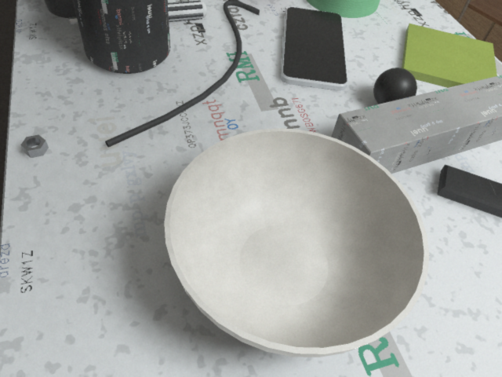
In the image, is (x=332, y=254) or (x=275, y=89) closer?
(x=332, y=254)

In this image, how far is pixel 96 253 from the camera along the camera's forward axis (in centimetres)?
28.5

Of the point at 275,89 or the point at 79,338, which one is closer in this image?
the point at 79,338

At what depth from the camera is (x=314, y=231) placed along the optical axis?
0.308m

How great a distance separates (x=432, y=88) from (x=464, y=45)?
92 mm

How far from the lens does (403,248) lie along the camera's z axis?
26.5 centimetres

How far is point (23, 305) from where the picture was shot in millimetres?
258

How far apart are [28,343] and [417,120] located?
0.322 metres

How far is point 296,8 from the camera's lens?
0.504 meters

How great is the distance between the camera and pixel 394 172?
0.358m

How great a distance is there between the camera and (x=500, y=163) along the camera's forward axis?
1.246ft

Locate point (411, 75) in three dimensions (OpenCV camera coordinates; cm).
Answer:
(14.9, -10.4, 38.7)

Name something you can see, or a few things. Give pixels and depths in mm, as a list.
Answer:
- ball [394,86]: 383 mm

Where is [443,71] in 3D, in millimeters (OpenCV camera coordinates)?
(206, -125, 447)

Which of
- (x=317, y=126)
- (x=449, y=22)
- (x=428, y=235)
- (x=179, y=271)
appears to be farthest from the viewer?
(x=449, y=22)

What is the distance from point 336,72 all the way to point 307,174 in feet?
0.545

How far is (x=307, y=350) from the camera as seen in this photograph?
0.201 m
